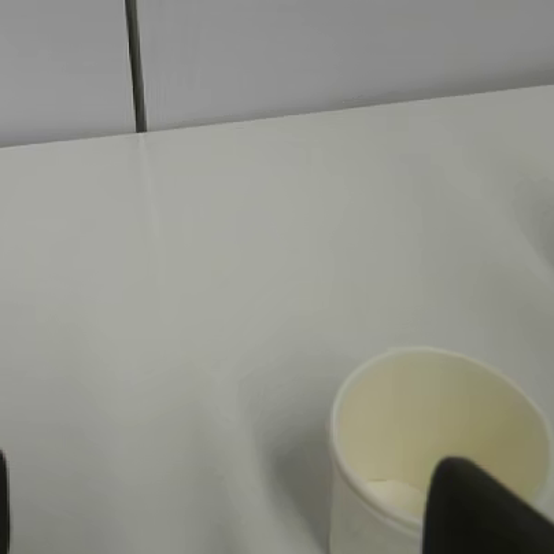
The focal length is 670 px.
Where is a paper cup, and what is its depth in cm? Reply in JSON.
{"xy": [420, 405], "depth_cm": 25.7}
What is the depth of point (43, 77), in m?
0.502
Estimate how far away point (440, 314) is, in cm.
37.6
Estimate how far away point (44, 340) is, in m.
0.358
